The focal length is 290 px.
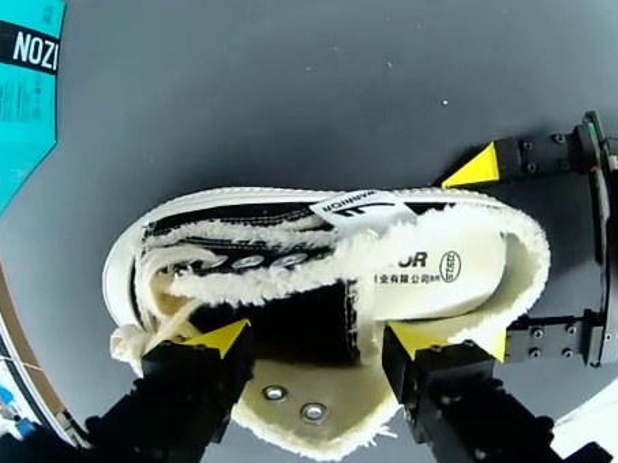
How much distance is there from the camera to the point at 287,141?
16.5 centimetres

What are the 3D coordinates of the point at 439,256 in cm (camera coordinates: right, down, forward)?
(6.6, 1.3, 13.5)

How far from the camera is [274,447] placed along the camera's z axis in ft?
0.689

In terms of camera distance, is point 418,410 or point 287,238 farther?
point 287,238

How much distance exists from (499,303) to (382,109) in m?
0.124

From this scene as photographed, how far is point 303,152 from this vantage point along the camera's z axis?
0.164 m

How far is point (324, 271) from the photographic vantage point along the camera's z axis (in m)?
0.097

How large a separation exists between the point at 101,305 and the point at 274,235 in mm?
228

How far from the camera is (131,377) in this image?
0.763 ft

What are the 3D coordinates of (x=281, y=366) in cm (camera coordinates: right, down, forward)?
(-1.2, 5.7, 11.2)

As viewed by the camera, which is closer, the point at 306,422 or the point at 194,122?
the point at 306,422

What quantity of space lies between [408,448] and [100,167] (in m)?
0.358

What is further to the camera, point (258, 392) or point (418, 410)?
point (258, 392)

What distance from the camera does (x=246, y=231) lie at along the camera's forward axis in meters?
0.120

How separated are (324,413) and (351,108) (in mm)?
153

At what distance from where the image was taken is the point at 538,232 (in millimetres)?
103

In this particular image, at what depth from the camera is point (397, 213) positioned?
11.1cm

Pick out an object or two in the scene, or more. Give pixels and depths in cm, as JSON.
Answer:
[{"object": "black tongue", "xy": [307, 321], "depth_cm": 11.7}]
